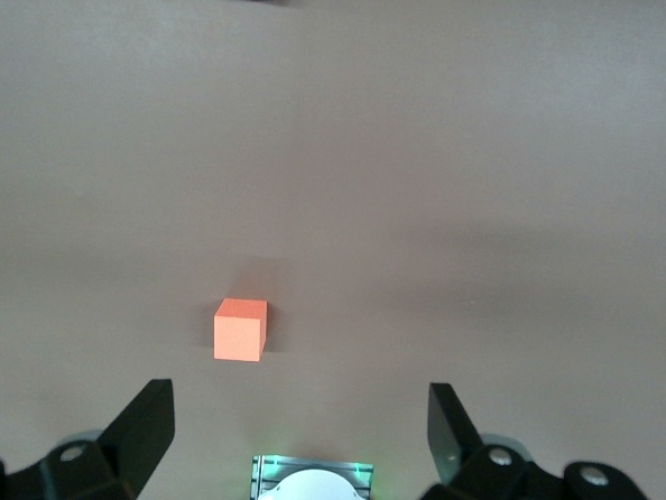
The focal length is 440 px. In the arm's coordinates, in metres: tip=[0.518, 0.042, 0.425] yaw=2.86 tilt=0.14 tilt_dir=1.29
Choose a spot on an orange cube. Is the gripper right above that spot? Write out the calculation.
Orange cube: pixel (241, 331)
Spot straight below the gripper: (321, 197)
Error right in the picture ≈ -0.106 m
Error up in the picture ≈ -0.167 m
Picture right, in the arm's axes = (cos(yaw), sin(yaw)) = (cos(2.86), sin(2.86)) = (-0.961, 0.278)
Picture up, in the arm's axes = (-sin(yaw), cos(yaw)) = (-0.278, -0.961)
Move = error right × picture right + error up × picture up = -0.106 × (-0.961, 0.278) + (-0.167) × (-0.278, -0.961) = (0.148, 0.131) m
Target = tip + move = (0.518, 0.042) + (0.148, 0.131) = (0.666, 0.173) m
Distance to move = √(0.148² + 0.131²) = 0.198 m
Lined up (within 0.02 m)? 0.198 ≥ 0.02, so no
